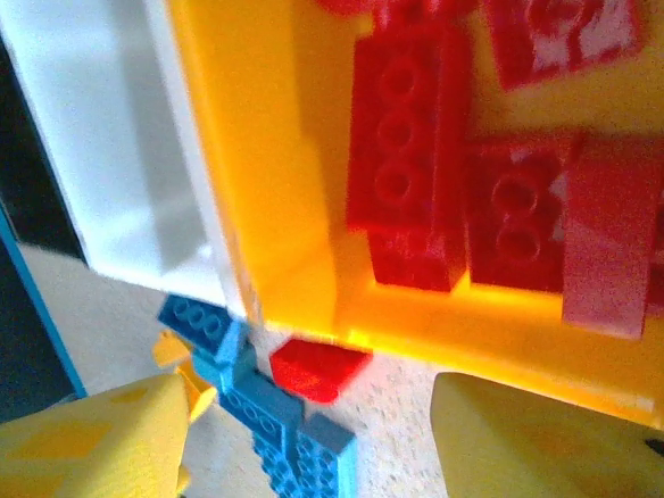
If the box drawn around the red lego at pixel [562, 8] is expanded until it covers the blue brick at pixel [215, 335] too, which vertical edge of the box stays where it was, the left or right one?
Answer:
right
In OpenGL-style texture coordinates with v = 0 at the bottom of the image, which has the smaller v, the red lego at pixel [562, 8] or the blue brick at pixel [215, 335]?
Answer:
the blue brick
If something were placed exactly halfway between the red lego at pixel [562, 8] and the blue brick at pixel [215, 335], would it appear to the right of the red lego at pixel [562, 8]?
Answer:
no
